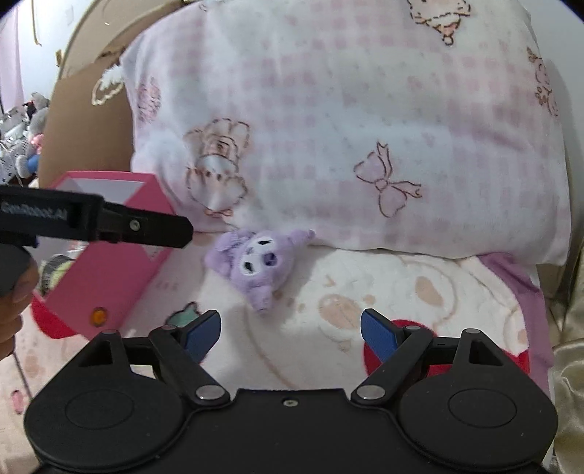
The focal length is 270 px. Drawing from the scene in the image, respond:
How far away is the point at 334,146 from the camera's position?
273 millimetres

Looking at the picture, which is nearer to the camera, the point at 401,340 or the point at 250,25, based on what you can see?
the point at 401,340

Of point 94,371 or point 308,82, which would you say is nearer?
point 94,371

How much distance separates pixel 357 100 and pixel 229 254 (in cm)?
21.9

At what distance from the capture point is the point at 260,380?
0.738 ft

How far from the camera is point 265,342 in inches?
9.91

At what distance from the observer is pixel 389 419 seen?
0.047 meters

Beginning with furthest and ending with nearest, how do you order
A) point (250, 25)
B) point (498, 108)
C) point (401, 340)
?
point (250, 25) → point (498, 108) → point (401, 340)

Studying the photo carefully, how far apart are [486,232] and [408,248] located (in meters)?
0.094

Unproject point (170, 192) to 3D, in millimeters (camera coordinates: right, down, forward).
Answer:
(-169, -85, 353)

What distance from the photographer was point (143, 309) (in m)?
0.294

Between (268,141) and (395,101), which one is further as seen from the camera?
(268,141)

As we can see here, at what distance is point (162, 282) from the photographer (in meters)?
0.319

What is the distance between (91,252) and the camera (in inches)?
9.03

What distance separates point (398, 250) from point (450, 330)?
0.361 ft

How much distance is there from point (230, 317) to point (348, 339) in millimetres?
122

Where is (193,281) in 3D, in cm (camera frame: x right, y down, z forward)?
(-11.6, 3.5, 31.3)

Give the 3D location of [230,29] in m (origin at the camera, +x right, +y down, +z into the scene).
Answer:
(-0.081, -0.300, 0.269)

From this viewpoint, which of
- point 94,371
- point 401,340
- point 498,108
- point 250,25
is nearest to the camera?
point 94,371

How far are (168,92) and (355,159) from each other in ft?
0.914

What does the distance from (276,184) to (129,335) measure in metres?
0.251

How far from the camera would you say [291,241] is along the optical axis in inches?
11.48

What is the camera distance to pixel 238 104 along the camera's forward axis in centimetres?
30.3
